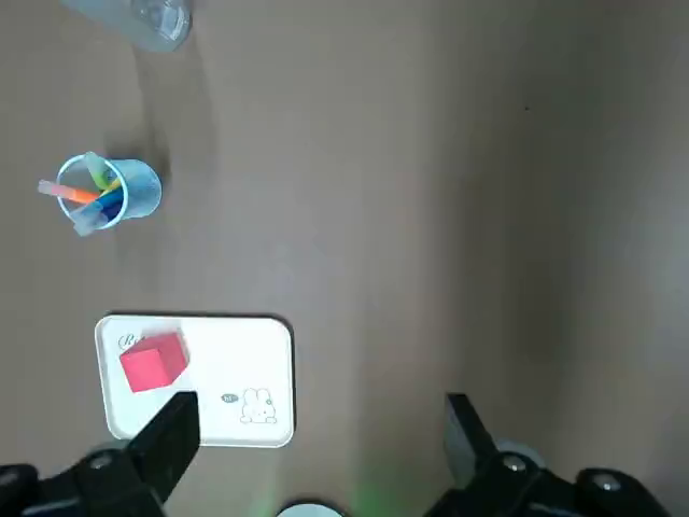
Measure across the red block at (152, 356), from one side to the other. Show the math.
Real size ≈ 7.9 cm
Edges: (146, 337), (163, 386)
Apparent size = √((163 - 146)² + (386 - 337)²) = 52 px
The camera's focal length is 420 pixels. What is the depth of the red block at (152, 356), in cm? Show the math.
Distance = focal length × real size / apparent size = 420 × 7.9 / 52 = 63.8 cm
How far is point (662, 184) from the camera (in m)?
0.566
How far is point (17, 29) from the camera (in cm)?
55.7
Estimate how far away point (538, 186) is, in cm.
57.4
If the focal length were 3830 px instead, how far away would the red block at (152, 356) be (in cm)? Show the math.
Distance = focal length × real size / apparent size = 3830 × 7.9 / 52 = 581.9 cm
